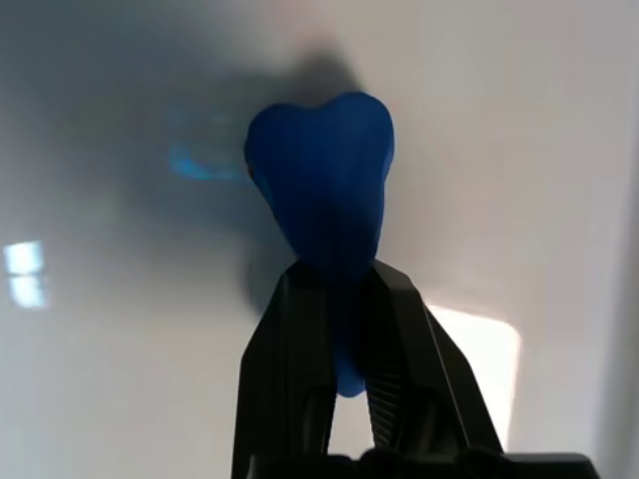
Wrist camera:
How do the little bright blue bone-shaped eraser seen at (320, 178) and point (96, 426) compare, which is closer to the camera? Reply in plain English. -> The little bright blue bone-shaped eraser seen at (320, 178), it seems.
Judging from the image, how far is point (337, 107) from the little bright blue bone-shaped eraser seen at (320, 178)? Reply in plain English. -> Approximately 0.017 m.
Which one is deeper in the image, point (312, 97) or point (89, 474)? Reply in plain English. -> Point (89, 474), I'd say.
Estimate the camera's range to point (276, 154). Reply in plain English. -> The depth is 0.125 m.
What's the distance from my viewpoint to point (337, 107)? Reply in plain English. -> Maybe 0.124 m.
